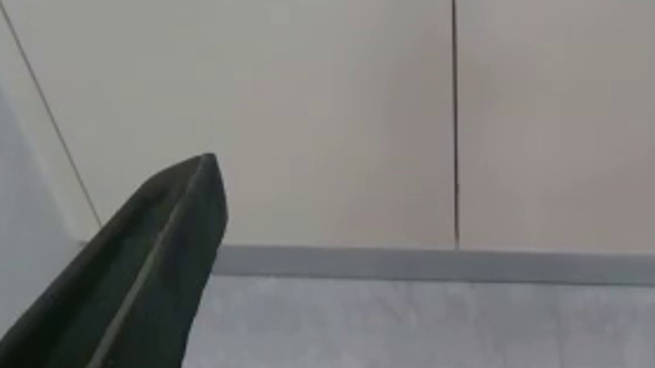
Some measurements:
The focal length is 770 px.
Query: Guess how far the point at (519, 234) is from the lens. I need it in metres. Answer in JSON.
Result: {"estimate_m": 0.877}
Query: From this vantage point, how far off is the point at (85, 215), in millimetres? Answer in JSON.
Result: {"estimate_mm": 947}
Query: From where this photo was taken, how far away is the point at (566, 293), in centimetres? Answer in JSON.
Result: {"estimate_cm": 98.2}
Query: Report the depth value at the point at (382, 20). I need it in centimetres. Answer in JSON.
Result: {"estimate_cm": 71.5}
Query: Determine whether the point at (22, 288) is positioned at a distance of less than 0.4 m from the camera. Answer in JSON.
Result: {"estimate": false}
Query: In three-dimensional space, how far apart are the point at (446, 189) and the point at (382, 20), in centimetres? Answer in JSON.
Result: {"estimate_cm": 21.9}
